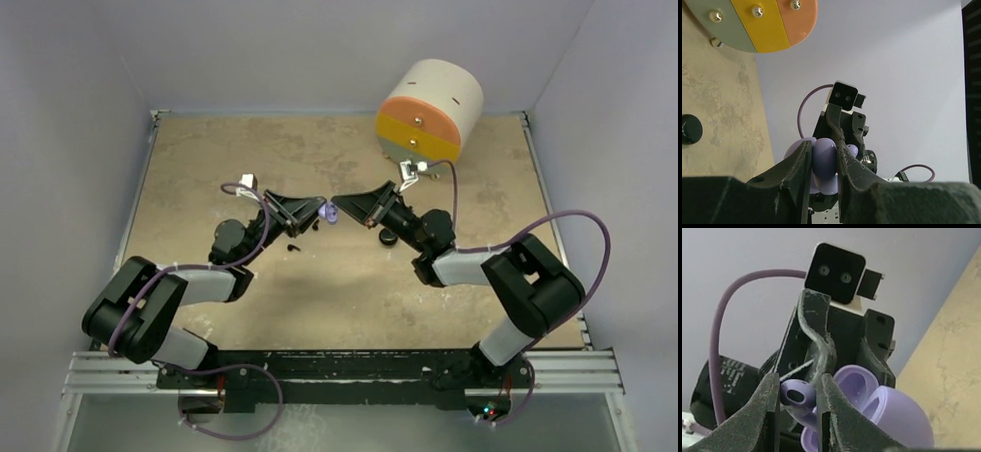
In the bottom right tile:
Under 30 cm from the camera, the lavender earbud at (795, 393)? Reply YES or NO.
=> YES
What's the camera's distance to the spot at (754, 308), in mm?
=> 711 mm
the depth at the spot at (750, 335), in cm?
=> 72.3 cm
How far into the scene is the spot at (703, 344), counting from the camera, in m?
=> 0.722 m
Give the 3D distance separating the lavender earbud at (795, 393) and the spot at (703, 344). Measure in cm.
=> 62.5 cm
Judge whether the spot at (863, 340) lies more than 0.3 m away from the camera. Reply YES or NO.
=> NO
